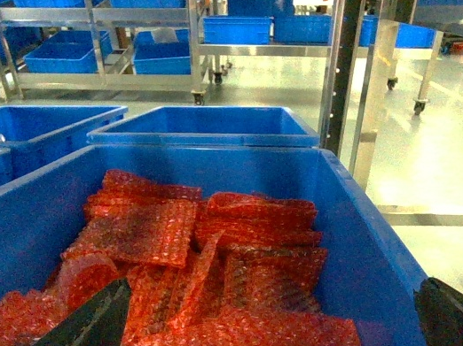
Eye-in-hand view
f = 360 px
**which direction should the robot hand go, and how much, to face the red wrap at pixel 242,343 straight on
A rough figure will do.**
The offset is 7 mm to the left and 133 mm down.

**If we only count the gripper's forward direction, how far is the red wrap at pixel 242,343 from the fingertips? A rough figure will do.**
It's 89 mm.

